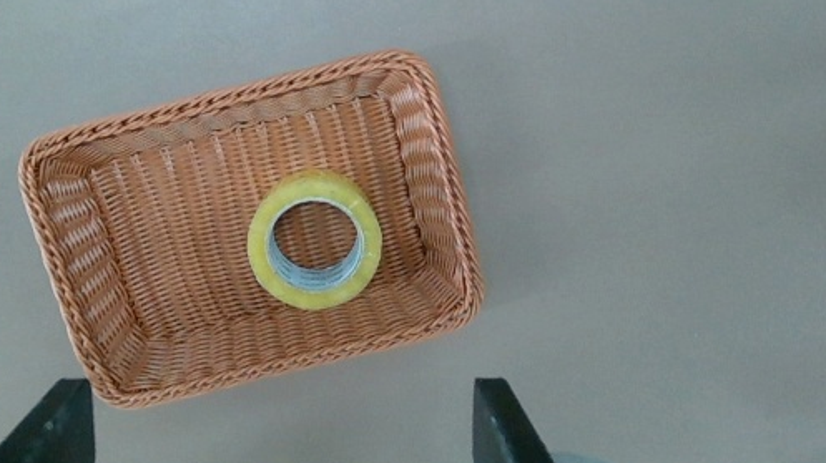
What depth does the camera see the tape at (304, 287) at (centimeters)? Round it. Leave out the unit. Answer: 55
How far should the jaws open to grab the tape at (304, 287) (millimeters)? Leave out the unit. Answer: 113
